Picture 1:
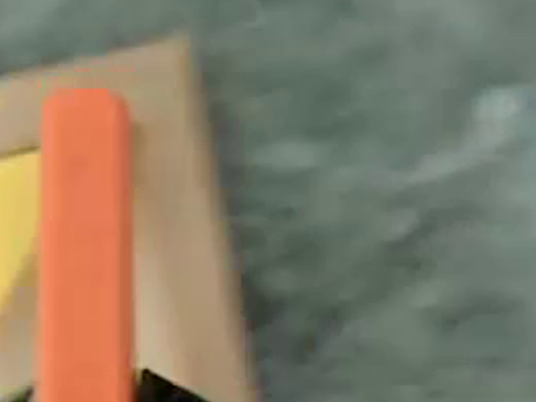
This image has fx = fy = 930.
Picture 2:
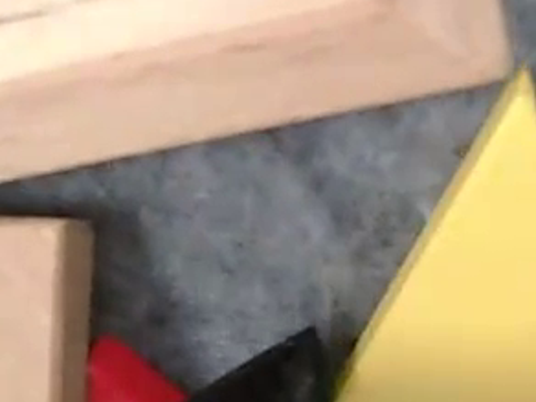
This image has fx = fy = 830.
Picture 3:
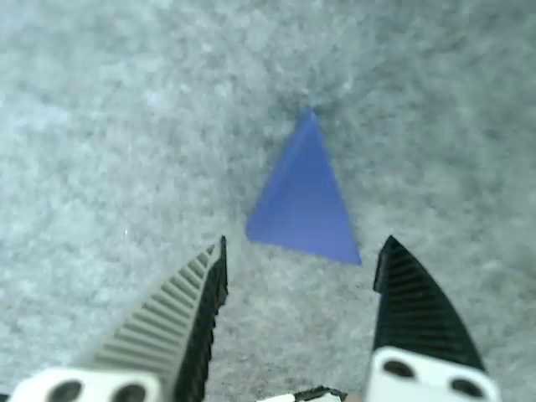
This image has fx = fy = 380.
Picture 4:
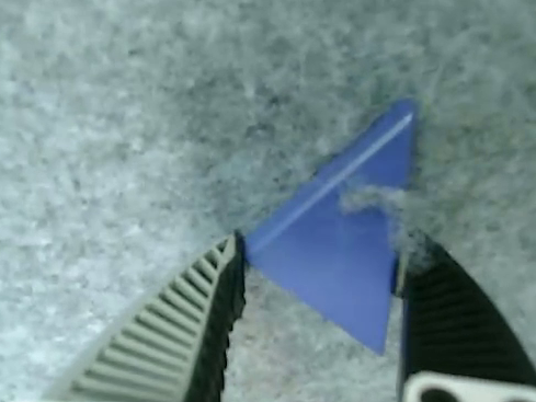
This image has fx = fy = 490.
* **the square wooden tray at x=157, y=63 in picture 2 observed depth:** 3.6 inches
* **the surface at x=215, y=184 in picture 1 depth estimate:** 5.4 inches
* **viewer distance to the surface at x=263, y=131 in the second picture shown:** 4.1 inches
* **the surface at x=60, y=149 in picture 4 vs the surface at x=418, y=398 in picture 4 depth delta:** 1.2 inches
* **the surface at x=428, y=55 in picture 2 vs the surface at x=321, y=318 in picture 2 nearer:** the surface at x=428, y=55 in picture 2
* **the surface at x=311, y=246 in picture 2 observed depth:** 4.3 inches
